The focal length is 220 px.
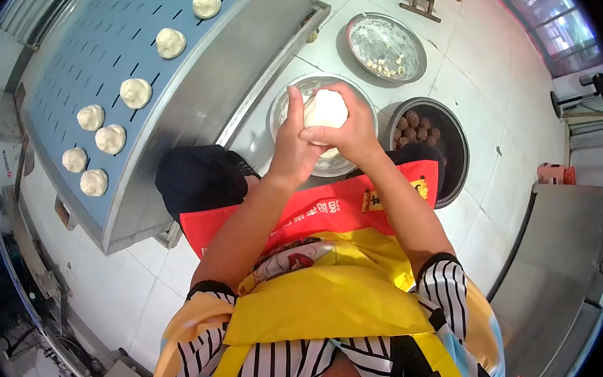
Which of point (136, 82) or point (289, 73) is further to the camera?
point (289, 73)

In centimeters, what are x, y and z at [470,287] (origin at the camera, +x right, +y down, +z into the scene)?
(23.2, 13.2, 21.2)

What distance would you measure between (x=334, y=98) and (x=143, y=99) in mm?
388

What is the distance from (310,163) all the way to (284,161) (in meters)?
0.057

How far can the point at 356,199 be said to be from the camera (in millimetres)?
512

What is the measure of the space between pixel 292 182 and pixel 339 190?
26.1 cm

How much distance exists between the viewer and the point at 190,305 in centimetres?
22.0

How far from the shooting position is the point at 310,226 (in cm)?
49.0

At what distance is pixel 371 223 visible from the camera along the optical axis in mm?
482

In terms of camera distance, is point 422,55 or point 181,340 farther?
point 422,55

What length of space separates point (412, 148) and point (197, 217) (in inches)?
20.63

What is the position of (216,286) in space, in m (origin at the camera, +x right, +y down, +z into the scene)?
(-0.121, 0.140, 0.279)

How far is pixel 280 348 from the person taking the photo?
178 mm

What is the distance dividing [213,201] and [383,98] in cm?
82.2

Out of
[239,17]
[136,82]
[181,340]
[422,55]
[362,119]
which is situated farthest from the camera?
[422,55]

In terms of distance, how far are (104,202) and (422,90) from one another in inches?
50.38

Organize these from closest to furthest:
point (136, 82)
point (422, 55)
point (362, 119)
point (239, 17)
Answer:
point (362, 119) < point (136, 82) < point (239, 17) < point (422, 55)

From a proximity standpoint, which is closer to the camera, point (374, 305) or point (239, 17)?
point (374, 305)

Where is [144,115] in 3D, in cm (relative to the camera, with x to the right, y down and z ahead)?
(-34.3, -16.3, 38.0)

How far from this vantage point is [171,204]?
1.321 ft

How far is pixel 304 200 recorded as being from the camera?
527mm

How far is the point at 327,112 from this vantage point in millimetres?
258

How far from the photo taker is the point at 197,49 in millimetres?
336
